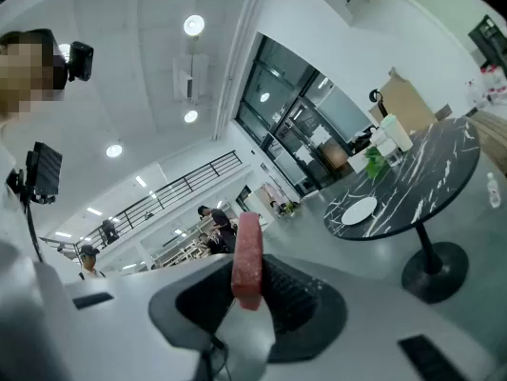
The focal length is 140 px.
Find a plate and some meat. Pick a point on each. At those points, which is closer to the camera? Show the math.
Plate: at (358, 211), depth ≈ 48.0 cm
Meat: at (247, 261), depth ≈ 9.4 cm
Compare the depths: 9.4 < 48.0
Closer: meat
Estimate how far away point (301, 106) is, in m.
3.608
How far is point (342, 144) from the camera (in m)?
3.255
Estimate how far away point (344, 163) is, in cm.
347.1
